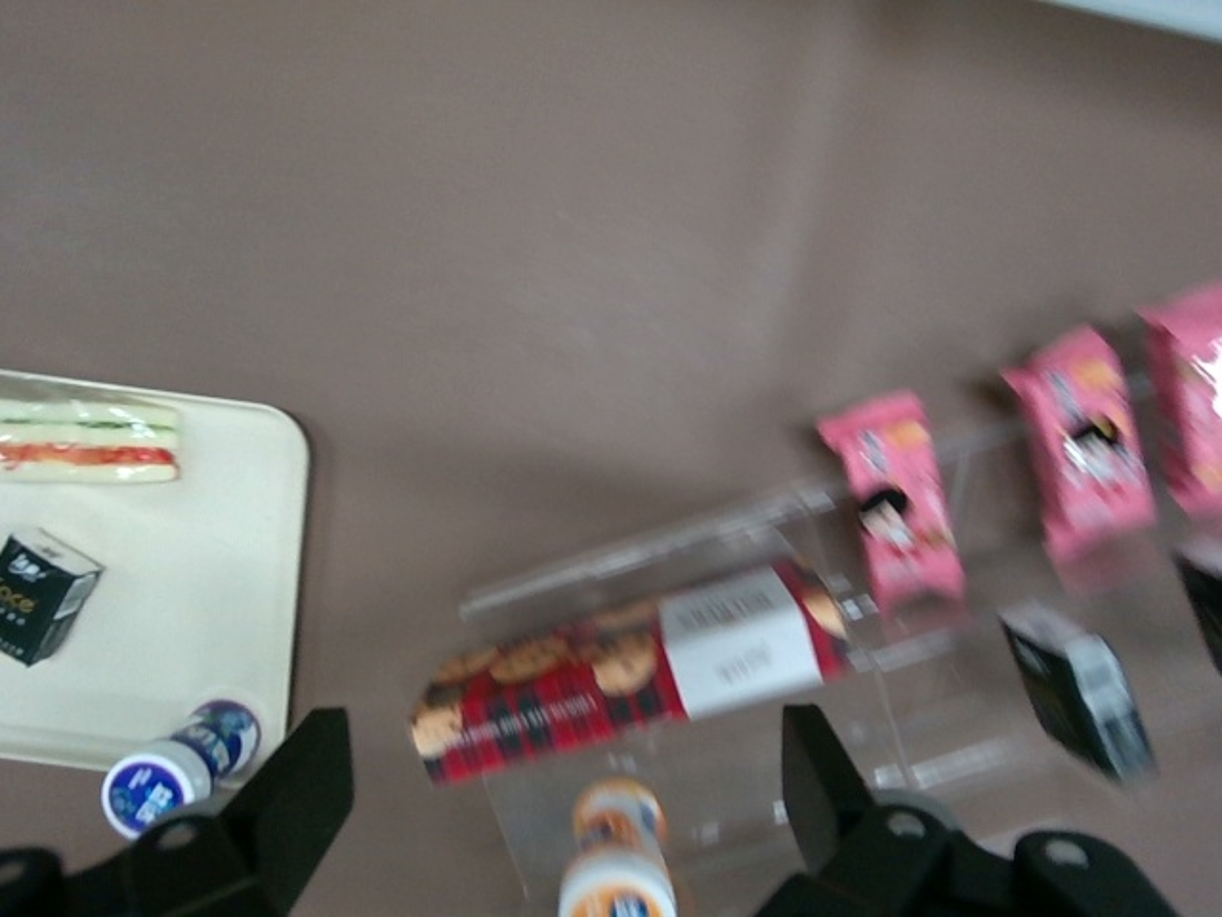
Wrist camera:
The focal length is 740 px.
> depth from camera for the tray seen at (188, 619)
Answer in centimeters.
50.7
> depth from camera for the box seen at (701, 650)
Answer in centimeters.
38.7
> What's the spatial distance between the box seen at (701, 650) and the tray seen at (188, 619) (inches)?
14.3
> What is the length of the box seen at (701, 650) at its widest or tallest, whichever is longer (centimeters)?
23.8
